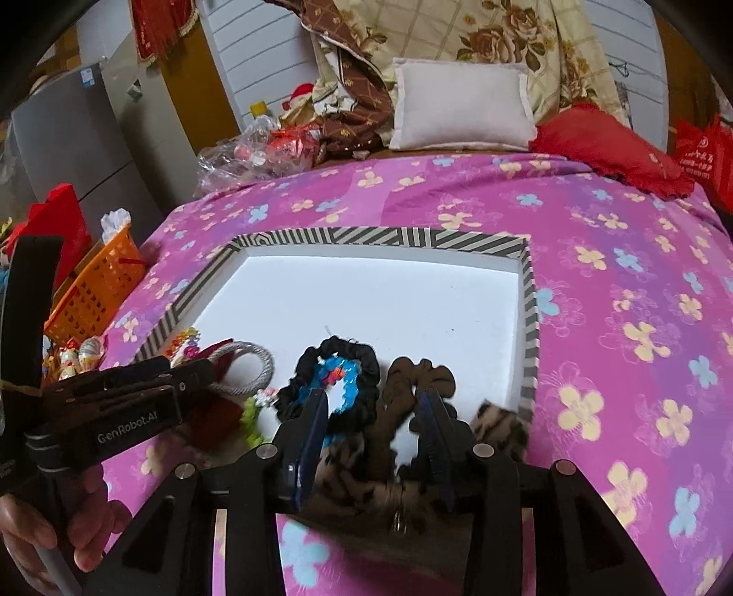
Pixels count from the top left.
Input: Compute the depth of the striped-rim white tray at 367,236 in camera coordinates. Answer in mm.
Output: 256 mm
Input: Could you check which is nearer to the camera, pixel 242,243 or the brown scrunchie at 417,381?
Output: the brown scrunchie at 417,381
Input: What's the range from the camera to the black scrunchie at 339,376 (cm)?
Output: 18.2 cm
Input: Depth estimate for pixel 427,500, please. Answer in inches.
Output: 4.4 in
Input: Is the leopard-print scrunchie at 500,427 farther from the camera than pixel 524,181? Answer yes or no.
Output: no
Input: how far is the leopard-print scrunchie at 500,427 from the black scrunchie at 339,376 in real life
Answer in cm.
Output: 10.5 cm
